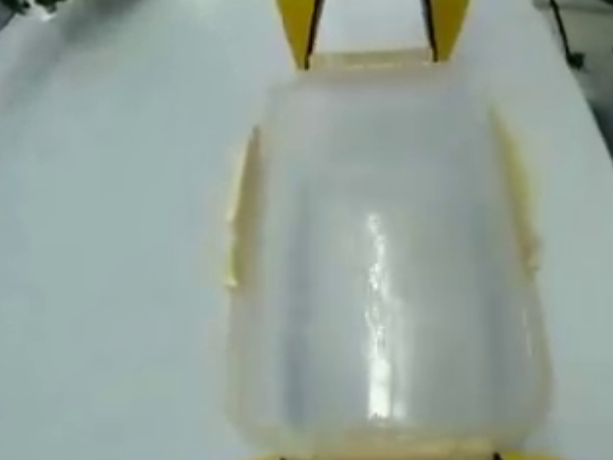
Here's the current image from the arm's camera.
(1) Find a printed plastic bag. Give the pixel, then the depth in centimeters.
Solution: Can't see any printed plastic bag
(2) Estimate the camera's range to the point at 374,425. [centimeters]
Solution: 16.9
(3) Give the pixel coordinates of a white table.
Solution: 44,284
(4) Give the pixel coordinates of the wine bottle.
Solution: Not in frame
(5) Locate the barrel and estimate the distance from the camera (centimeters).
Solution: Not in frame
